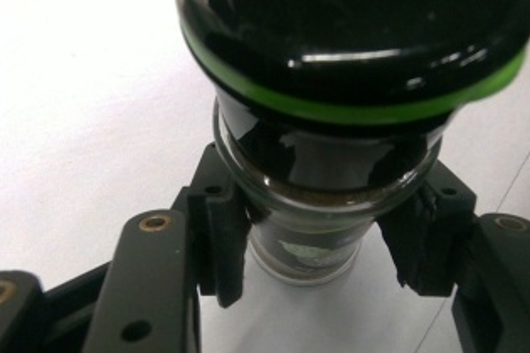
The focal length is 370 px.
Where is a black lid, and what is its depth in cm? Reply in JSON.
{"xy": [352, 63], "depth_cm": 2.9}
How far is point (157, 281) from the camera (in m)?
0.039
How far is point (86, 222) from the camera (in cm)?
13.7
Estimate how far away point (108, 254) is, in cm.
13.2
